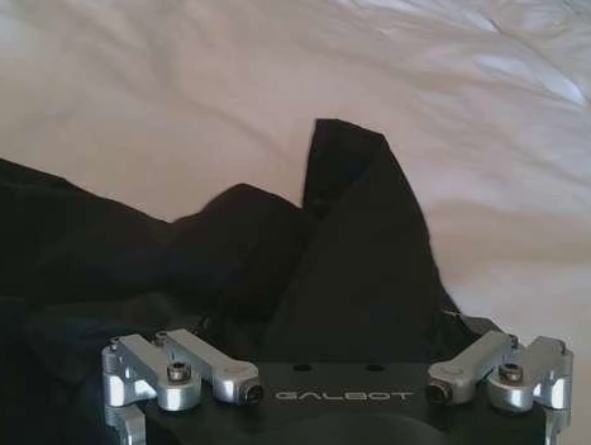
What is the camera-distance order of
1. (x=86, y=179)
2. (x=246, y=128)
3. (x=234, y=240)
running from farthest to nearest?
(x=246, y=128) → (x=86, y=179) → (x=234, y=240)

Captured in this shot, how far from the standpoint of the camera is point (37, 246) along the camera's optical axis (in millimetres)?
263

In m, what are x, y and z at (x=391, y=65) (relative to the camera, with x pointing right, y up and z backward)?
(0.116, 0.189, -0.588)

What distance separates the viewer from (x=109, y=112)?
14.74 inches

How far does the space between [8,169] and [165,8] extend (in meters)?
0.335

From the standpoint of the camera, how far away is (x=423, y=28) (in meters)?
0.733

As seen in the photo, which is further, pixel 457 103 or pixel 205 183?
pixel 457 103

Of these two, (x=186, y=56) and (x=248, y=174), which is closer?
(x=248, y=174)

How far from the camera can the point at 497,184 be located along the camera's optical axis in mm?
427

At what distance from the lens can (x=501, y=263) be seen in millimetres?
342

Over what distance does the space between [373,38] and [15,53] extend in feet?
1.445

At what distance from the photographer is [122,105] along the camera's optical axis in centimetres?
38.3

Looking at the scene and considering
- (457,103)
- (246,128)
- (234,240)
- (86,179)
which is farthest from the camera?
(457,103)

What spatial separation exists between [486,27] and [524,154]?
0.512 m

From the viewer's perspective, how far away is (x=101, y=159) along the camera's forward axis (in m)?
0.341

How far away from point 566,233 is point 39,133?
40.3cm

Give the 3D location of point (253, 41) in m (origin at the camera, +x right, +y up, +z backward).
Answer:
(-0.046, 0.200, -0.540)

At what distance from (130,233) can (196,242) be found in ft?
0.146

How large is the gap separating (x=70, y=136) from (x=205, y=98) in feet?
0.411

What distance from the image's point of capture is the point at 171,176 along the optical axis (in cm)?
34.5

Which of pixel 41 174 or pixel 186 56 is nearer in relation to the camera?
pixel 41 174

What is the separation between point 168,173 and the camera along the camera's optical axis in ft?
1.137

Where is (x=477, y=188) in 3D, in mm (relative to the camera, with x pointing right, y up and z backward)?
(155, 29, -416)
